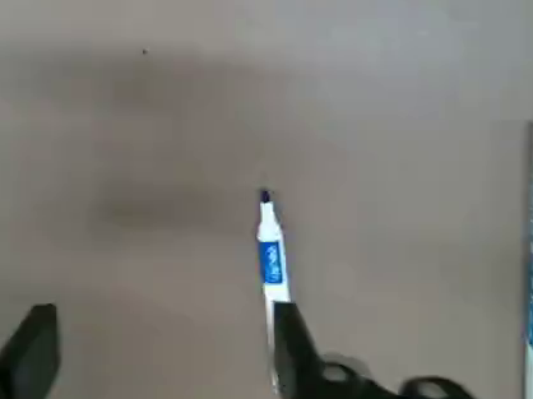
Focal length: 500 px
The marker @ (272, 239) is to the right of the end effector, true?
yes
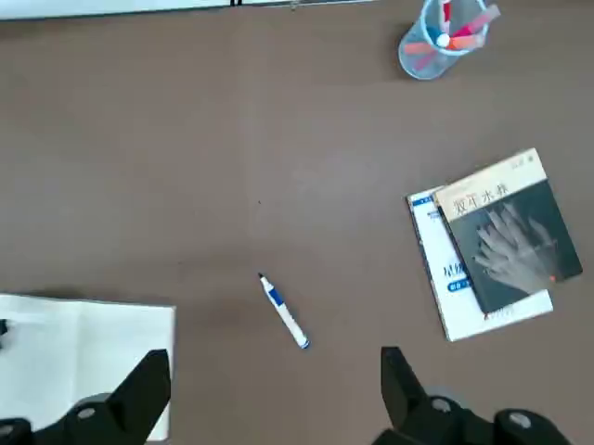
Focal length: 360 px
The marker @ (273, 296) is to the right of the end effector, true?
no
